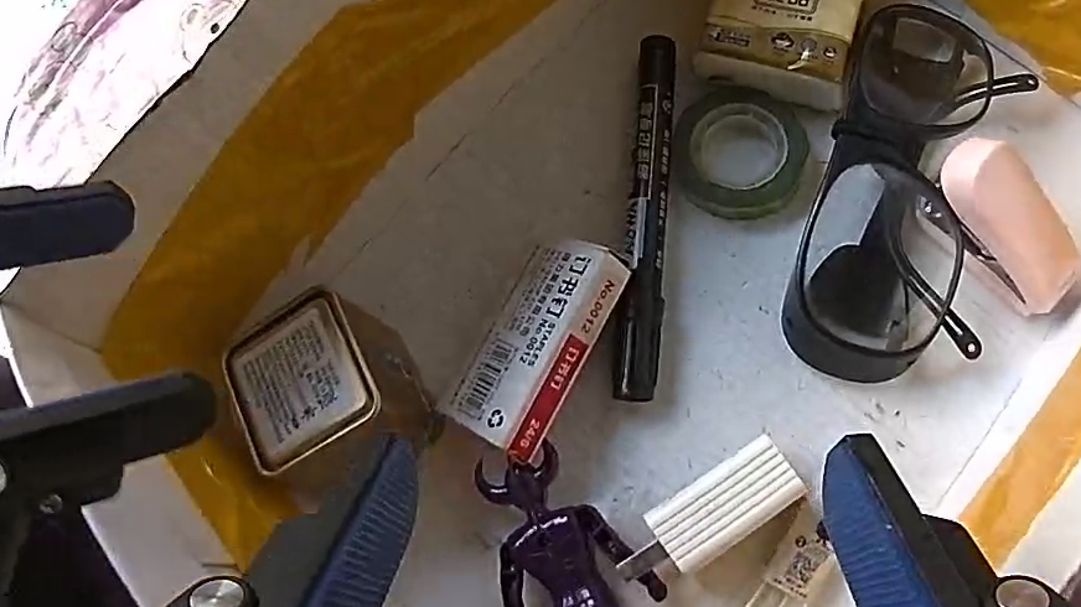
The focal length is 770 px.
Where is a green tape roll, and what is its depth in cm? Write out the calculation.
Location: (750, 151)
Edges: (678, 153), (811, 153)
Span in pixels = 811 - 678 = 133 px
Actual span ≈ 4.6 cm
Distance = focal length · actual span / span in pixels = 770 · 4.6 / 133 = 26.6 cm
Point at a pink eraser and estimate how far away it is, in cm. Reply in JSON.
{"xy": [1010, 222], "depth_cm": 20.9}
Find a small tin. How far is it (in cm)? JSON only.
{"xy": [304, 380], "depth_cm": 20.7}
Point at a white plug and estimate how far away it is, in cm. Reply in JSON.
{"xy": [725, 510], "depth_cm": 20.4}
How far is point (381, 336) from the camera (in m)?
0.241
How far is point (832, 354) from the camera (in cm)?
22.5
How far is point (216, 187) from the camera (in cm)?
20.4
